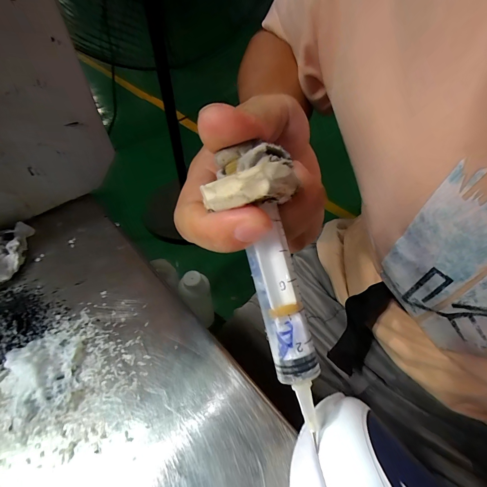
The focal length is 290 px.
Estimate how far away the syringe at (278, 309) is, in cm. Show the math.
Edge pixels: (228, 148), (317, 444)
True size ≈ 11.4 cm
Apparent size = √((317 − 228)² + (444 − 148)²) = 309 px
Distance from the camera = focal length × true size ÷ apparent size = 290 × 11.4 ÷ 309 = 10.7 cm
